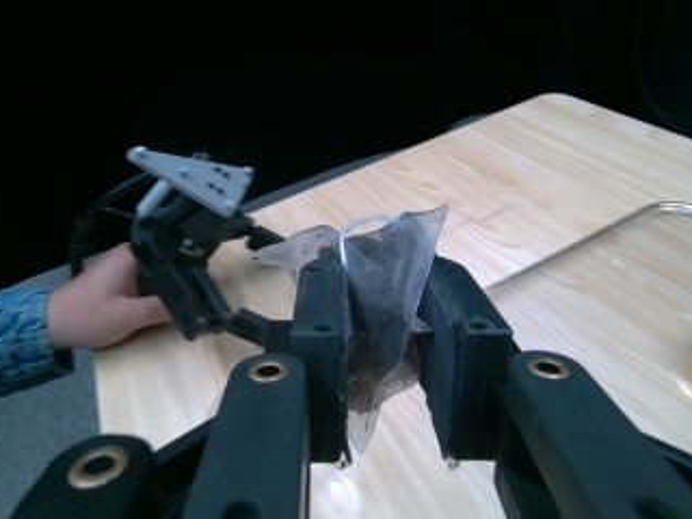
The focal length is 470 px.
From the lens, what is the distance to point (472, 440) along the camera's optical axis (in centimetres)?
8.0

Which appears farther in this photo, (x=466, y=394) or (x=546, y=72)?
(x=546, y=72)

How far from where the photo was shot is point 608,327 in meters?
0.326

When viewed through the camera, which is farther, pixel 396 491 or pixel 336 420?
pixel 396 491

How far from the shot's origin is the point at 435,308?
0.288 ft

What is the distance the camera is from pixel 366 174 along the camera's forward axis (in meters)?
0.527

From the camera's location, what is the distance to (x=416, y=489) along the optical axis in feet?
0.870

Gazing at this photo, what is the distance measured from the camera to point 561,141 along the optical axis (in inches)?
20.22

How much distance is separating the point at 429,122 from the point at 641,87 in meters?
0.730

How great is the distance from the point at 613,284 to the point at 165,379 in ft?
1.129

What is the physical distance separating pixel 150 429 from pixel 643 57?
63.48 inches

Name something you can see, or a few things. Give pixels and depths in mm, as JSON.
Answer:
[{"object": "tea bag", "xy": [379, 284], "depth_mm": 95}]

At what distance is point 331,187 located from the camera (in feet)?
1.697

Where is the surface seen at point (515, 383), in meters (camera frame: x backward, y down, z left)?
(-0.068, 0.018, -0.024)

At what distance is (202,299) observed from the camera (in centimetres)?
32.6

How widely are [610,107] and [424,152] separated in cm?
126.7

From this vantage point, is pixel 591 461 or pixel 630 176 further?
pixel 630 176

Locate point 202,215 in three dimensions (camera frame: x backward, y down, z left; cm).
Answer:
(-32.1, -3.0, 9.9)
